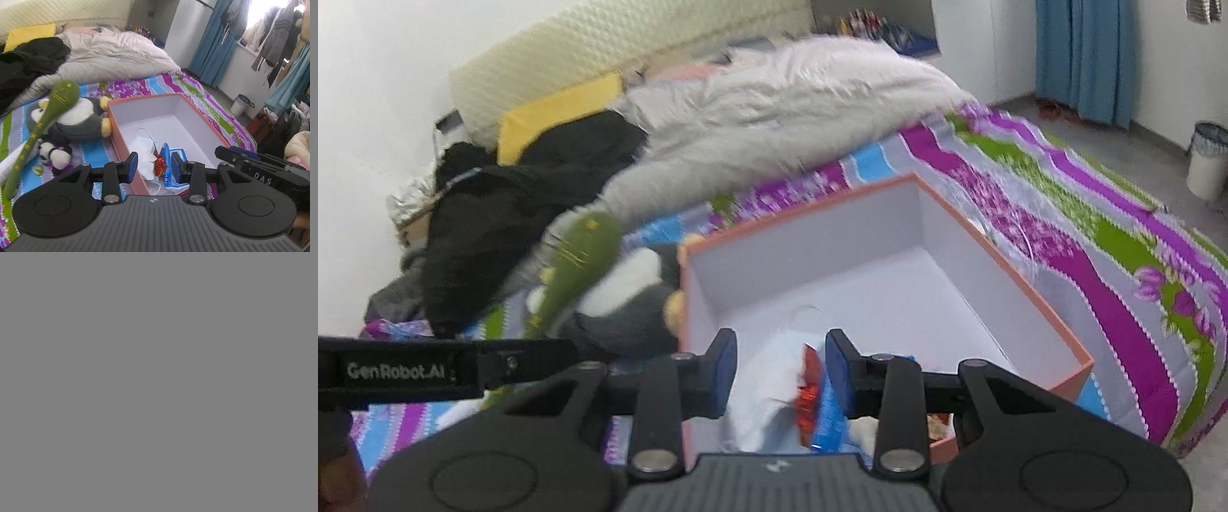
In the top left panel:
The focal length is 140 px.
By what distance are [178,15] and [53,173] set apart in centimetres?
203.5

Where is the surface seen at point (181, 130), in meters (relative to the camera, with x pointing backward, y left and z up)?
(-0.599, -0.112, -0.035)

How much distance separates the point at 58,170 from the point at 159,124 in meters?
0.416

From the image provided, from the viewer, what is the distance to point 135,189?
0.340 m

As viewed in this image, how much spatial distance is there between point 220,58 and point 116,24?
1.619 m

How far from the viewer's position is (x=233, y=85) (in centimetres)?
208.5

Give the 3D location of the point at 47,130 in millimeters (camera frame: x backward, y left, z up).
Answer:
(-355, 326, -28)

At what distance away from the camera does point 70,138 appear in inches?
14.98

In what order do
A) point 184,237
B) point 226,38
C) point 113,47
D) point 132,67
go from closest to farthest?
point 184,237 < point 132,67 < point 113,47 < point 226,38

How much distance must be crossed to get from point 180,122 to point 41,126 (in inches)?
20.86

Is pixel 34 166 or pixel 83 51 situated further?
pixel 83 51

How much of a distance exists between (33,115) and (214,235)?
0.512 metres

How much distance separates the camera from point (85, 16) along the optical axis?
125.6cm

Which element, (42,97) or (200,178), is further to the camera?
(42,97)

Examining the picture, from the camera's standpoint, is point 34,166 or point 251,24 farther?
point 251,24

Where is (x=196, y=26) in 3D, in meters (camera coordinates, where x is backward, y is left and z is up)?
(-1.789, -0.628, 1.448)

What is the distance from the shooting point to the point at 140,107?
532 millimetres

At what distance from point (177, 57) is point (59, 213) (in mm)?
2367

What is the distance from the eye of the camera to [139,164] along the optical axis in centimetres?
38.4

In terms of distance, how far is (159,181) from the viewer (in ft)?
1.299

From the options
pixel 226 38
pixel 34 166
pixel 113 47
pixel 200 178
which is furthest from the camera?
pixel 226 38

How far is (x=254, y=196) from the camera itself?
52 millimetres

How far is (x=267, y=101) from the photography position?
943 mm
